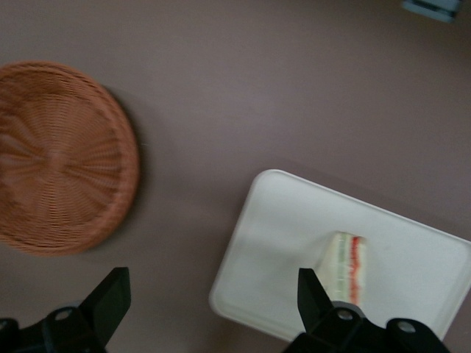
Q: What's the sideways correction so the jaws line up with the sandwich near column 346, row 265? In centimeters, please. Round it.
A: Right: 17 centimeters
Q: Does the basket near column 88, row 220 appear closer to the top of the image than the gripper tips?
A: Yes
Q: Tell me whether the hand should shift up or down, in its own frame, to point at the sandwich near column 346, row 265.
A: Down
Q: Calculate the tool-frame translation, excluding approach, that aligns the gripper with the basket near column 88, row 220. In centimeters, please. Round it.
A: Left: 23 centimeters, down: 7 centimeters
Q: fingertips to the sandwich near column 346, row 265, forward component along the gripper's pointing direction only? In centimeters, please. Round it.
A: 24 centimeters
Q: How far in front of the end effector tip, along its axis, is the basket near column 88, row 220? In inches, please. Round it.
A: 12 inches
